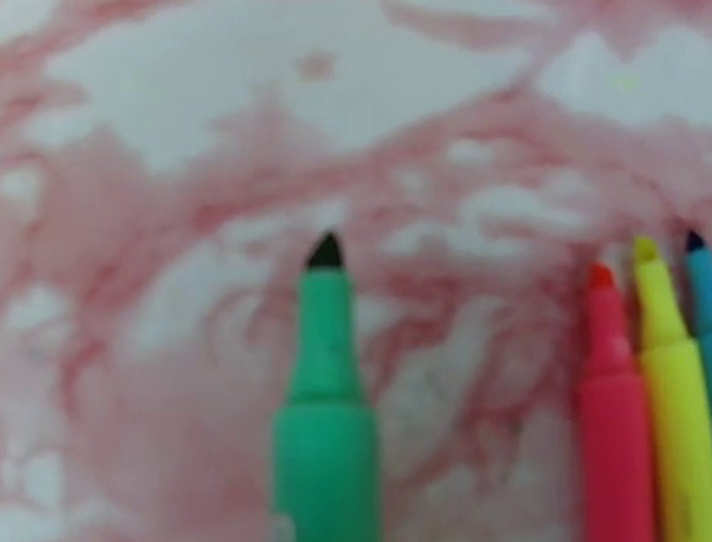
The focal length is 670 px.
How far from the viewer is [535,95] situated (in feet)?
0.530

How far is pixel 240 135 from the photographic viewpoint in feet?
0.527

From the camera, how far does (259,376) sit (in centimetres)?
14.3

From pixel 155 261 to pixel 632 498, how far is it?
120mm

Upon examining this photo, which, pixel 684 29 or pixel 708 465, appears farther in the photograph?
pixel 684 29

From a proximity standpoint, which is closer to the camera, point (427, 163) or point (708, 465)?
point (708, 465)

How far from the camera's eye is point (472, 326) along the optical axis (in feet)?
0.475

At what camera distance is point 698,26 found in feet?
0.554

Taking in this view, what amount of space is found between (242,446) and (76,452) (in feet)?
0.133

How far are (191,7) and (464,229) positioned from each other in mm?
100

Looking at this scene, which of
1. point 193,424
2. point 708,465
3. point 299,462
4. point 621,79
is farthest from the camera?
point 621,79

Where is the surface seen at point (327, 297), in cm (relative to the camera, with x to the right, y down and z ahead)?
(-0.4, 0.4, 9.0)

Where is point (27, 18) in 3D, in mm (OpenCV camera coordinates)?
(-103, -82, 178)

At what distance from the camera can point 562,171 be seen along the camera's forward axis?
155mm

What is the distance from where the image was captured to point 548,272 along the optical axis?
148mm

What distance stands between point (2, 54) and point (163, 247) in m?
0.092

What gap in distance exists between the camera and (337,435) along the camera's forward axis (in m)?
0.081

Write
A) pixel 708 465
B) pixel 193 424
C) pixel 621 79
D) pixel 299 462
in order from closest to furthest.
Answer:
pixel 299 462, pixel 708 465, pixel 193 424, pixel 621 79

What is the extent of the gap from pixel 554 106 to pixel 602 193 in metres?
0.026

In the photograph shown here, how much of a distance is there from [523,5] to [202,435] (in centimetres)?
14.1

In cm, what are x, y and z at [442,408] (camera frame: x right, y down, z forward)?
(1.9, 2.9, 14.0)

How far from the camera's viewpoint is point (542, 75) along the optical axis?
16.3cm
